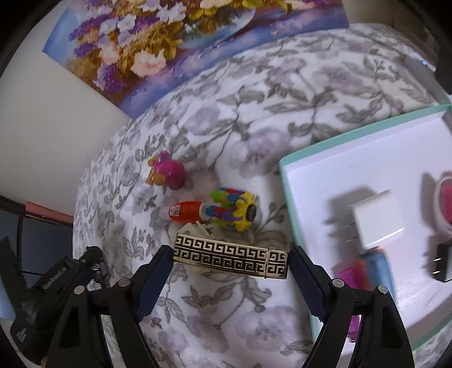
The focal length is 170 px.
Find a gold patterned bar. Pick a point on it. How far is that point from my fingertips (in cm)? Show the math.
Where the fingertips would meet: pixel (230, 247), depth ≈ 12.9 cm
Gold patterned bar: pixel (245, 260), depth ≈ 10.7 cm
Forward = object depth - fingertip depth = 10.7 - 12.9 = -2.2 cm
Right of the fingertips ≈ 1.0 cm
Down from the fingertips ≈ 0.3 cm
Total distance = √(forward² + right² + down²) = √((-2.2)² + 1.0² + 0.3²) = 2.4 cm
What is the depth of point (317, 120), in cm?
16.4
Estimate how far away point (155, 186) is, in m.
0.264
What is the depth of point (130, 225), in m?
0.277
